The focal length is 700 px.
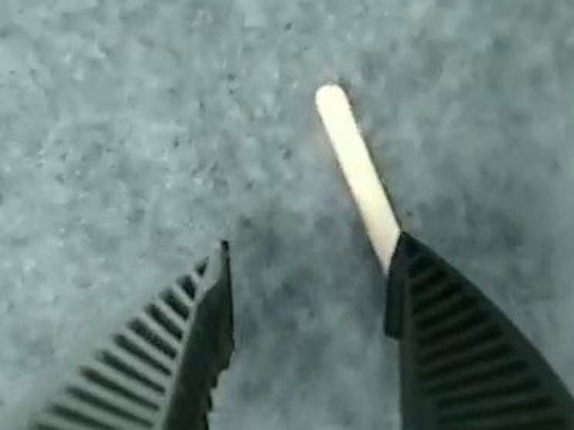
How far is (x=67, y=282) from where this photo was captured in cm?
13.4

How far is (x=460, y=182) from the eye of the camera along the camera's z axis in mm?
140

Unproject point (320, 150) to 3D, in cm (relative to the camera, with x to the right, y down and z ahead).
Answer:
(0.6, -1.3, 13.4)

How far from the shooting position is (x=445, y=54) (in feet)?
0.437

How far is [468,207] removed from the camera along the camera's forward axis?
0.142 m

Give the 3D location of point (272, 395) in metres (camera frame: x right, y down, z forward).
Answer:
(-0.003, 0.038, 0.147)

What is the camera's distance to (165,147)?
13.0cm

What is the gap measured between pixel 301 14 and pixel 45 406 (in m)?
0.079

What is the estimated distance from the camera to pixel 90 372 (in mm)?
96

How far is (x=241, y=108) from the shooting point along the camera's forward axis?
13.0 centimetres

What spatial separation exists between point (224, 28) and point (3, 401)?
0.274ft

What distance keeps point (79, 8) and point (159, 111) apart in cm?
2.2

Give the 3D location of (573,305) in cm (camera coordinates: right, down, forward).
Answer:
(6.3, 2.0, 15.2)

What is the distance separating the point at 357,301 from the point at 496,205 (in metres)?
0.035

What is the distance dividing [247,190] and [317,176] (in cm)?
1.4

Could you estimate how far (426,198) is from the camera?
14.0 centimetres

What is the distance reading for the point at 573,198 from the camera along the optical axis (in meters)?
0.145

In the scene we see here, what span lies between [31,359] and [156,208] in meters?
0.038
